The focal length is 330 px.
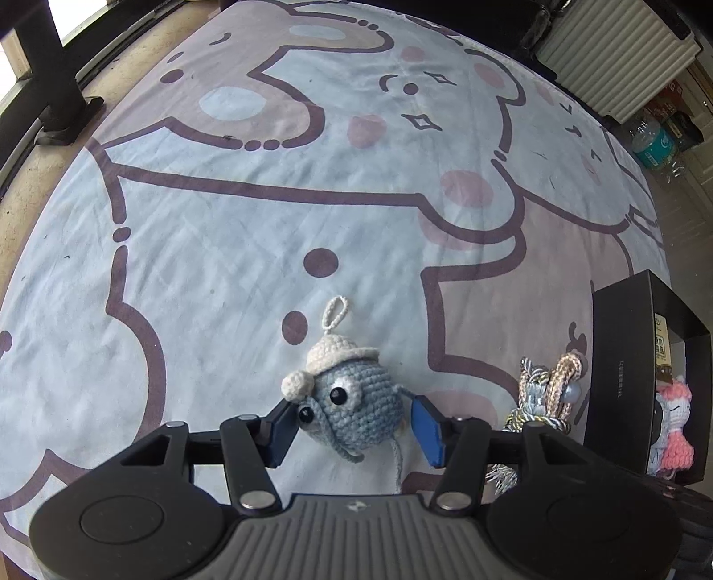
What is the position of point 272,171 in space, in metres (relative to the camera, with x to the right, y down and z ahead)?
(-0.058, -0.108, 0.210)

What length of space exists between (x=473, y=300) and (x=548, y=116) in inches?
12.80

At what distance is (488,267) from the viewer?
0.228 m

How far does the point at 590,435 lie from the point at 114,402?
347 mm

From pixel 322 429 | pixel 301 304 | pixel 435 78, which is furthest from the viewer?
pixel 435 78

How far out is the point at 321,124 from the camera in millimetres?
228

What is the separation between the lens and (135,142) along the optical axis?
199 millimetres

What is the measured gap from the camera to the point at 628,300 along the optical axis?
0.205 meters

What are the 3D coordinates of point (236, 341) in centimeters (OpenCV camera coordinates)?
(-6.8, 0.9, 18.2)

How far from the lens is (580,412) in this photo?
22.2 cm

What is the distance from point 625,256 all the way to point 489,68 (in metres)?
0.290

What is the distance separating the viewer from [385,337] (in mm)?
200

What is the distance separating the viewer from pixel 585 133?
33.6cm

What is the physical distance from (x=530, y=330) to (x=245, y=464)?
0.723 ft

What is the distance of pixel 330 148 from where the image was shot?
22.4 cm

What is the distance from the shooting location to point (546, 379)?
0.181 metres

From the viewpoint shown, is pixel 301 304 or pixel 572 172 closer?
pixel 301 304

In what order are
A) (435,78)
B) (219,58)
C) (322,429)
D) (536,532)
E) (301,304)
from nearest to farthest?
(536,532) < (322,429) < (301,304) < (219,58) < (435,78)

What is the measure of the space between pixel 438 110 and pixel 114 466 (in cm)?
34.1

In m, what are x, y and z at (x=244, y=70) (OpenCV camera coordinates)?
(-0.105, -0.241, 0.233)

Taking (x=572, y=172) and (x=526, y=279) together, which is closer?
(x=526, y=279)

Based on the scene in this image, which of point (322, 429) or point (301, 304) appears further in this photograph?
point (301, 304)

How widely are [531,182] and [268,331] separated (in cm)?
27.2
